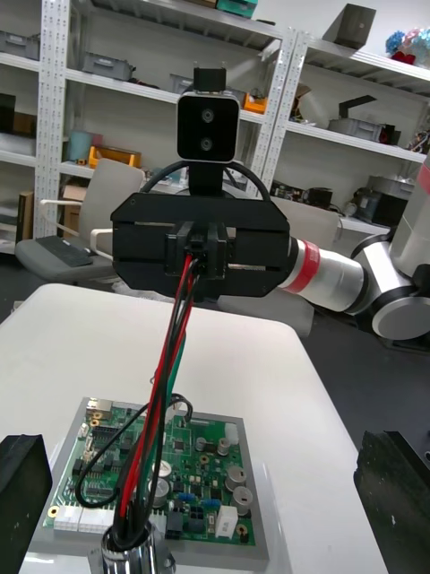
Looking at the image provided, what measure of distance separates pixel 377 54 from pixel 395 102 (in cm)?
40.0

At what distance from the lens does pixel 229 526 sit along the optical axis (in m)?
0.285

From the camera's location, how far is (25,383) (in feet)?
2.022

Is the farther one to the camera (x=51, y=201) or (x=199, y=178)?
(x=51, y=201)

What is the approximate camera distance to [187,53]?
103.70 inches

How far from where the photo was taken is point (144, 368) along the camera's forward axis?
2.399ft

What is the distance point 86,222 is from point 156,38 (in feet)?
5.275

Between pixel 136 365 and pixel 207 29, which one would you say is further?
pixel 207 29

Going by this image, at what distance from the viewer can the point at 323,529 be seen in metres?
0.479

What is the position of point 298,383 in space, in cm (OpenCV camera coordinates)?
(19.7, 22.2, 79.6)

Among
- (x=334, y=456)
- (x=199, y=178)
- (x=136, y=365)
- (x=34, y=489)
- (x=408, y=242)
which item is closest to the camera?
(x=34, y=489)

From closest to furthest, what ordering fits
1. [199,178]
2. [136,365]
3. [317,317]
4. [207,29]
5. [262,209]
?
1. [262,209]
2. [199,178]
3. [136,365]
4. [207,29]
5. [317,317]

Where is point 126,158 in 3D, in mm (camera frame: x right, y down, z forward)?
(-623, -932, 2563)

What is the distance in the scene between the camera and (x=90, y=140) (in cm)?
263.3

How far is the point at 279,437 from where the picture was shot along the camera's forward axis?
24.67 inches

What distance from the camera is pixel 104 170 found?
6.752 feet

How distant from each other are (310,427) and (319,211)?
1.568 metres

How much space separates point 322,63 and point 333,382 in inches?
90.94

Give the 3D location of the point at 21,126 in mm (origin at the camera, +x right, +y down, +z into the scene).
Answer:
(-1417, -1186, 2595)

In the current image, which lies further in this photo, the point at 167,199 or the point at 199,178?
the point at 199,178

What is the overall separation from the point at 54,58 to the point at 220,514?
275.6 centimetres

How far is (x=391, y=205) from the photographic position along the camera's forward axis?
2751 mm

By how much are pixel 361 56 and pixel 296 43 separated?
1.516ft
